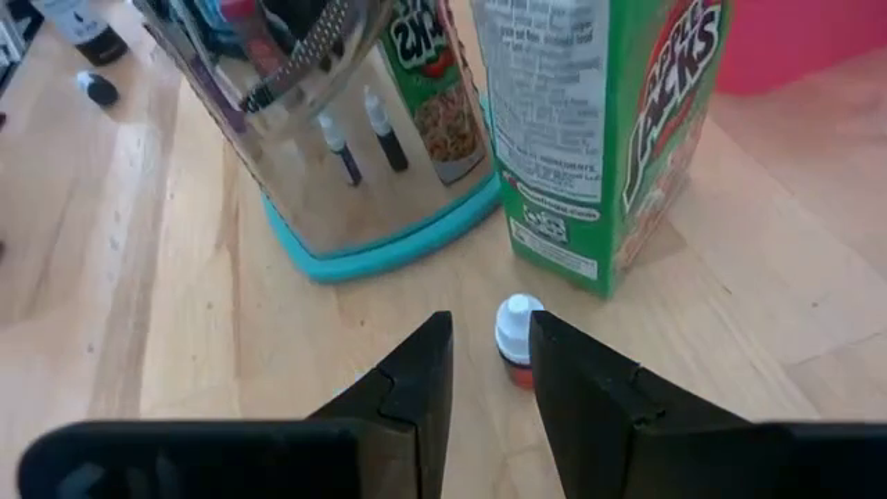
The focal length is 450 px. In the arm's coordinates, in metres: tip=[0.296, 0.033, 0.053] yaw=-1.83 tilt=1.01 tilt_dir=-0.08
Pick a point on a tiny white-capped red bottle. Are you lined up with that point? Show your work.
Tiny white-capped red bottle: pixel (517, 340)
Going straight down, the gripper lands at: (521, 401)
Offset right in the picture ≈ 0.005 m
Offset up in the picture ≈ 0.006 m
Picture right, in the arm's axes = (cos(yaw), sin(yaw)) = (cos(-1.83), sin(-1.83)) = (-0.256, -0.967)
Picture up, in the arm's axes = (-sin(yaw), cos(yaw)) = (0.967, -0.256)
Move = offset right × picture right + offset up × picture up = 0.005 × (-0.256, -0.967) + 0.006 × (0.967, -0.256) = (0.005, -0.006) m
Target = tip + move = (0.296, 0.033) + (0.005, -0.006) = (0.301, 0.027) m
Length of the move = √(0.005² + (-0.006)²) = 0.008 m
Lined up (within 0.02 m)? 0.008 < 0.02, so yes
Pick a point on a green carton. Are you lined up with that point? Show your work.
Green carton: pixel (611, 125)
Going straight down, the gripper lands at: (521, 401)
Offset right in the picture ≈ 0.036 m
Offset up in the picture ≈ 0.032 m
Picture right, in the arm's axes = (cos(yaw), sin(yaw)) = (cos(-1.83), sin(-1.83)) = (-0.256, -0.967)
Picture up, in the arm's axes = (-sin(yaw), cos(yaw)) = (0.967, -0.256)
Move = offset right × picture right + offset up × picture up = 0.036 × (-0.256, -0.967) + 0.032 × (0.967, -0.256) = (0.022, -0.043) m
Target = tip + move = (0.296, 0.033) + (0.022, -0.043) = (0.318, -0.010) m
Length of the move = √(0.022² + (-0.043)²) = 0.048 m
Lined up (within 0.02 m)? 0.048 ≥ 0.02, so no
